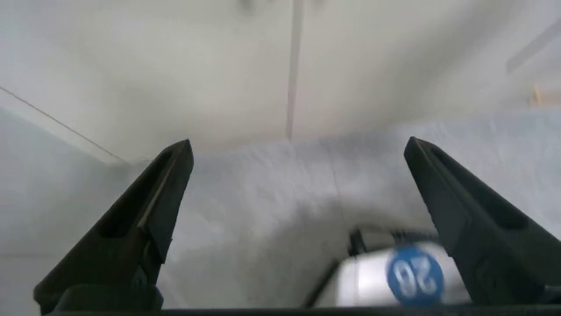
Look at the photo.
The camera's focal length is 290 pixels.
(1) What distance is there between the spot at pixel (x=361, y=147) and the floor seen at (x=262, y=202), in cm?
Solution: approx 31.6 cm
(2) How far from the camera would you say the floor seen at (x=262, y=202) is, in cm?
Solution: Close to 75.7 cm.
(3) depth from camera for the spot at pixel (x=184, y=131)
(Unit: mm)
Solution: Close to 560 mm.
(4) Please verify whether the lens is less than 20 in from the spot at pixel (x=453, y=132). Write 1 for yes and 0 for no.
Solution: 0
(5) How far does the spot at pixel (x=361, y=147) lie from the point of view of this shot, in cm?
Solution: That's 80.2 cm.
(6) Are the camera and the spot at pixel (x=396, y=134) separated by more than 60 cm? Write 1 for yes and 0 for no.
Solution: 1
